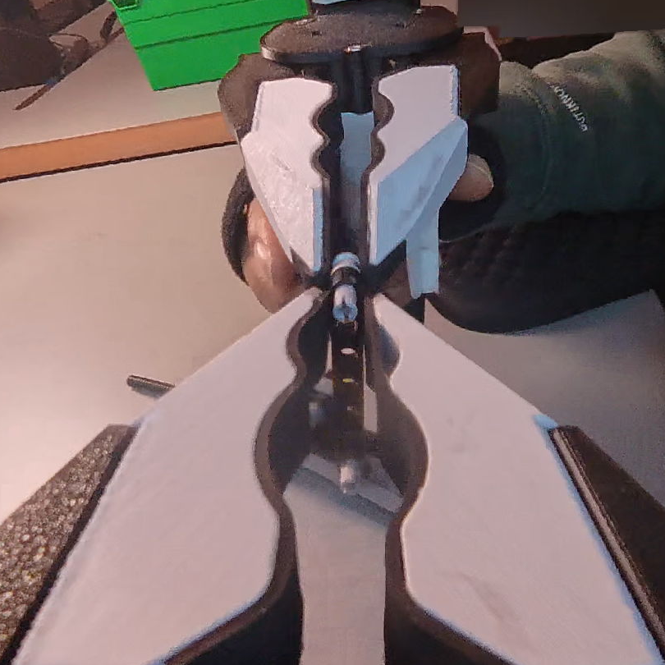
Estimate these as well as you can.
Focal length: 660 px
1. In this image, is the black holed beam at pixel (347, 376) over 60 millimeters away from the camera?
yes
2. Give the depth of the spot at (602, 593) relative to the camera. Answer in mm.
The spot at (602, 593) sits about 70 millimeters away.
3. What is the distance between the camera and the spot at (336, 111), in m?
It's 0.211 meters away.
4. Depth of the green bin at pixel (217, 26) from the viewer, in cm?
I'd say 76.4 centimeters.
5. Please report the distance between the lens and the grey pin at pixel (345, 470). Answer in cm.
About 16.4 centimeters.
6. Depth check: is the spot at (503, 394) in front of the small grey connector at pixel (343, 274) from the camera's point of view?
yes
